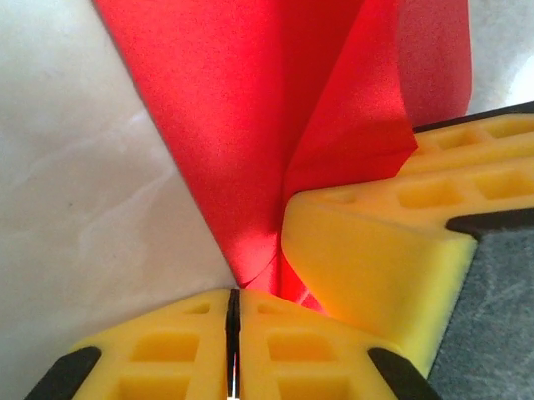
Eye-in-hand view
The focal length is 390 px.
In gripper coordinates, the offset from the fingertips to the red paper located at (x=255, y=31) is 0 cm to the right, 6 cm up and 1 cm forward.
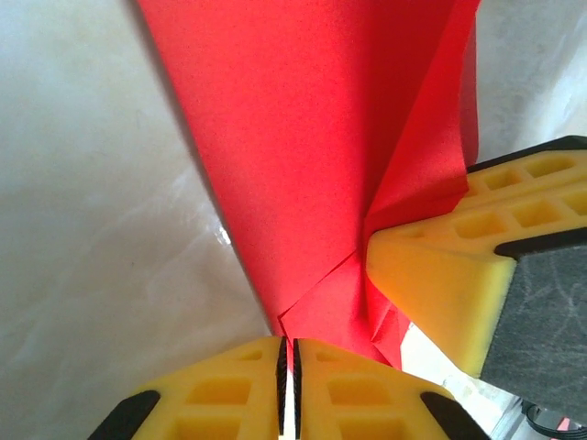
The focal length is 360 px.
In gripper coordinates, the offset from the fingertips to the red paper sheet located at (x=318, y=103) is 1 cm to the right, 6 cm up and 2 cm forward.
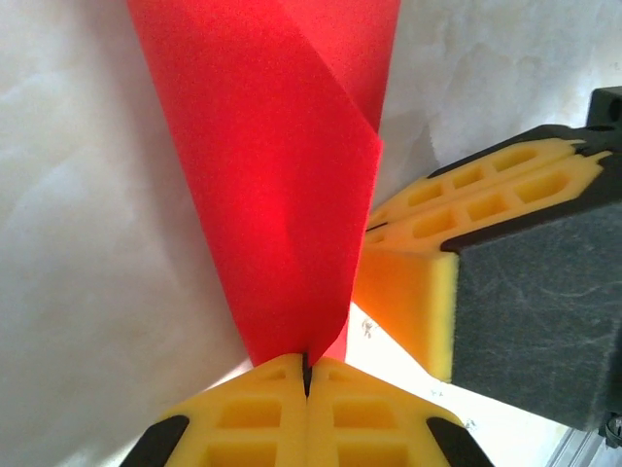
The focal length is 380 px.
In gripper coordinates, the offset from the fingertips to the red paper sheet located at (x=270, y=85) is 1 cm to the left, 7 cm up and 1 cm forward.
